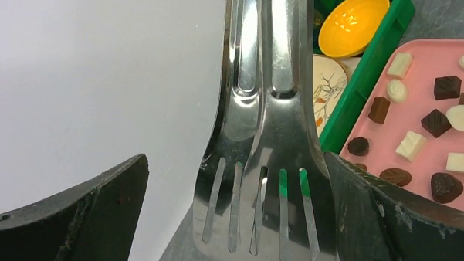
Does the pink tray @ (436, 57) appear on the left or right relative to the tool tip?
Right
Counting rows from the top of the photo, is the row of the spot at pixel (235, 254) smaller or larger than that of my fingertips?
Larger
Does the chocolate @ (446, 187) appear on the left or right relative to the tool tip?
Right
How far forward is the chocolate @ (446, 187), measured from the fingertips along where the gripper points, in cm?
About 7.5cm
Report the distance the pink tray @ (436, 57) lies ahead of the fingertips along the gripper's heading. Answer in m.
About 0.251m
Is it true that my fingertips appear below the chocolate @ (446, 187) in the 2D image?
No
